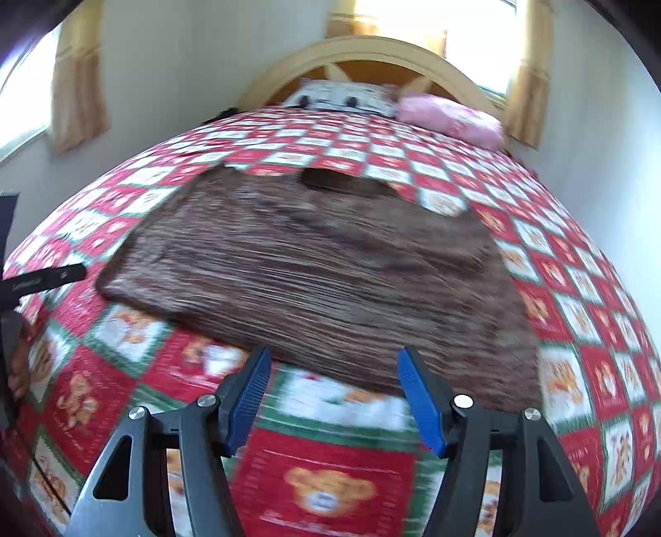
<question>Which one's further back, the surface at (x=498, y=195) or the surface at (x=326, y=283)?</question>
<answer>the surface at (x=498, y=195)</answer>
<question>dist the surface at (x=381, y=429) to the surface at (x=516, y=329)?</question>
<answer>around 0.136 meters</answer>
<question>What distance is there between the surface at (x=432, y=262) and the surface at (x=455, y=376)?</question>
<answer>around 0.121 meters</answer>
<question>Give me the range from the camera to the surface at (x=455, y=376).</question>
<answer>around 0.148 meters</answer>
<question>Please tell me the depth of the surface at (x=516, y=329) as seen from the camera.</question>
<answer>around 0.166 meters</answer>
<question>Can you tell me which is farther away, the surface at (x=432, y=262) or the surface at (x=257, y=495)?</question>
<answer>the surface at (x=432, y=262)</answer>
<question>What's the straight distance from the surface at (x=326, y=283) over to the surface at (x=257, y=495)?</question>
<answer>around 0.158 meters</answer>
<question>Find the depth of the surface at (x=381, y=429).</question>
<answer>around 0.127 meters</answer>
